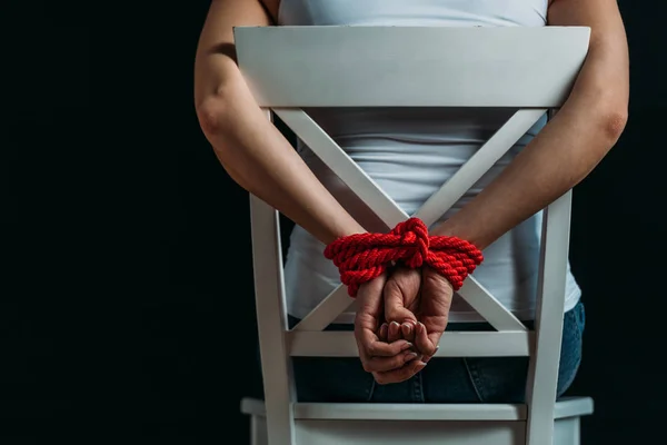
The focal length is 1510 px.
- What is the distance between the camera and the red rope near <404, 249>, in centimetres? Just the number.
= 172
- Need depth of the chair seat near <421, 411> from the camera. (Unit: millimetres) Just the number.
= 1822
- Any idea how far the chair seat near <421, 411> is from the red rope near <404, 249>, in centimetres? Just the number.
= 22
